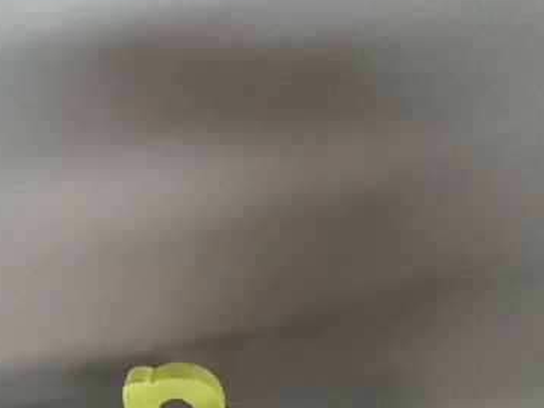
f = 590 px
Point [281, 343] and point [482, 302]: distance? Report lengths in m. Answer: 0.057 m
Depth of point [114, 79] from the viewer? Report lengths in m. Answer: 0.136 m
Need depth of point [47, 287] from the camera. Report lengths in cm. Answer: 15.0 cm
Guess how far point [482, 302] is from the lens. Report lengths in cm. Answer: 16.7 cm
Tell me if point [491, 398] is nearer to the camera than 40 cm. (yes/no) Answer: yes
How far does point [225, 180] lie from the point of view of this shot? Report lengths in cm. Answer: 14.7 cm
